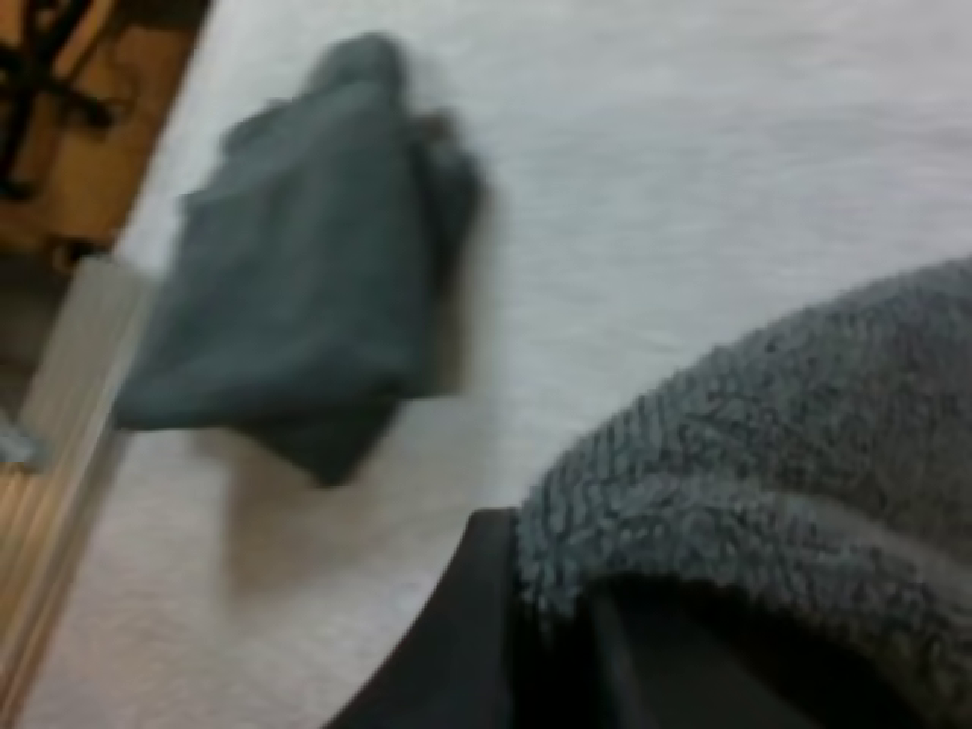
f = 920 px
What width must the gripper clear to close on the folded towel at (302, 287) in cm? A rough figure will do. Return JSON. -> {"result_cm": 12}
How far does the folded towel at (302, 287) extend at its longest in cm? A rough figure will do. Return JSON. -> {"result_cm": 17}
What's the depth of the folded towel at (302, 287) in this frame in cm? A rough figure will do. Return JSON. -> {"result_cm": 33}
